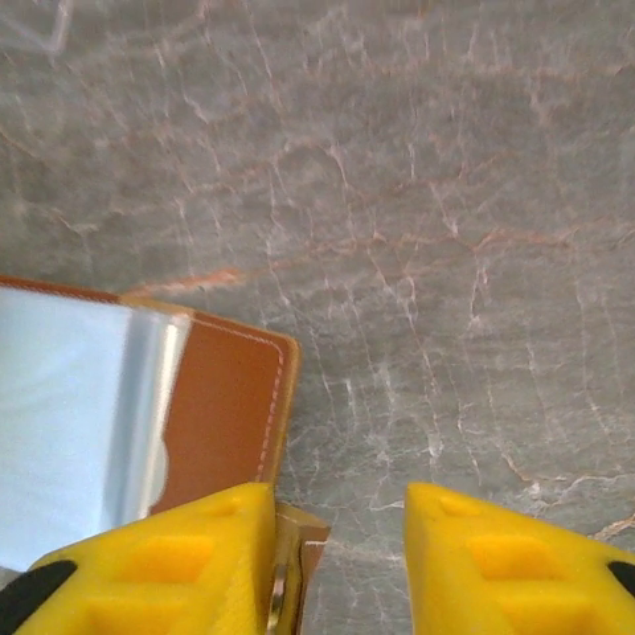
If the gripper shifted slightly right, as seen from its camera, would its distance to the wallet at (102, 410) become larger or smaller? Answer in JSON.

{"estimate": "larger"}

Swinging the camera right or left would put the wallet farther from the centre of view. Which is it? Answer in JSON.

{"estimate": "right"}

